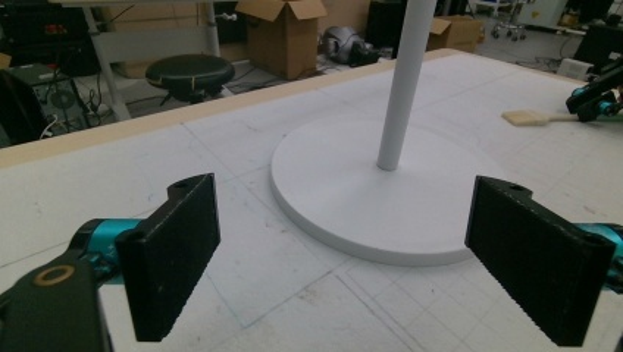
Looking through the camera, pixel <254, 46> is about 2.5m away.
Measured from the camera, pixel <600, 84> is 0.4m away.
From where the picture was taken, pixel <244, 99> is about 0.4m away.
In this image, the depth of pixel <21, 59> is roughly 2.0m.
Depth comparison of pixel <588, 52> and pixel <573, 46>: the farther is pixel <573, 46>.
